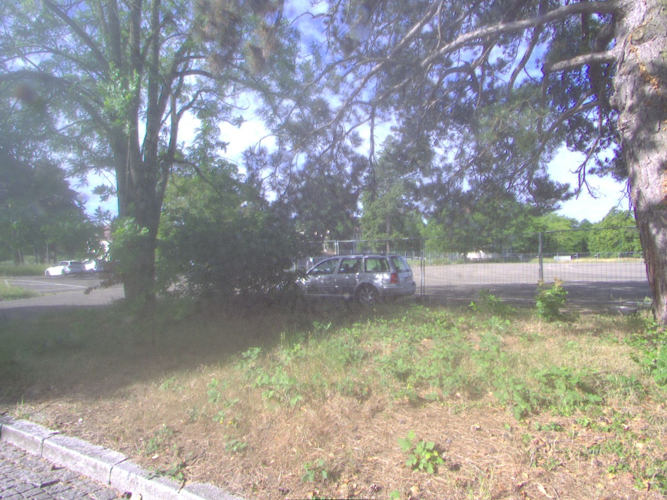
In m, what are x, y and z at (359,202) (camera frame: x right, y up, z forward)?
(0.64, 1.16, 10.38)

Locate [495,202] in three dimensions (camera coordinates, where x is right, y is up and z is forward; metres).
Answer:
(4.72, 1.33, 11.95)

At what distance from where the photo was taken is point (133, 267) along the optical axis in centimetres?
503

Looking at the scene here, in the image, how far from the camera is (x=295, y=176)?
8.94 metres

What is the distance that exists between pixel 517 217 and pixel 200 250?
929 cm

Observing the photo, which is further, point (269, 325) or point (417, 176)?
point (417, 176)

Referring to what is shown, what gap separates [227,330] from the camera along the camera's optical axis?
25.3 feet

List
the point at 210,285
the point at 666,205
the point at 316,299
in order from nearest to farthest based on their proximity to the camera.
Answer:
the point at 666,205
the point at 210,285
the point at 316,299

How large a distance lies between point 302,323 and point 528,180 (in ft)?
24.4

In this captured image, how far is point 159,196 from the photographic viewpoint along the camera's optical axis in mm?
9368

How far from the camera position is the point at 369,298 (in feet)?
36.8

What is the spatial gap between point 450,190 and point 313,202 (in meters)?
4.88

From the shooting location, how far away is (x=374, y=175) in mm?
9239

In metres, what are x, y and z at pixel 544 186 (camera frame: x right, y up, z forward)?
(5.72, 1.66, 11.14)

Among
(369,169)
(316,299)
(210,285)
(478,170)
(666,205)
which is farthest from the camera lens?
(478,170)

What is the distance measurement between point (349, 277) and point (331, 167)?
11.6 feet

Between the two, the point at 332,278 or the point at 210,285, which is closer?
the point at 210,285

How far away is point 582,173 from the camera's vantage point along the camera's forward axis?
9.35 meters

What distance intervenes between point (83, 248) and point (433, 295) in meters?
12.2

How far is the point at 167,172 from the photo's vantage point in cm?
962

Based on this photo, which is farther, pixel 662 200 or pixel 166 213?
pixel 166 213

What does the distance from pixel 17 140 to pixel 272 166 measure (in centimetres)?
426

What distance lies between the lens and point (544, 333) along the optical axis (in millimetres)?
6357
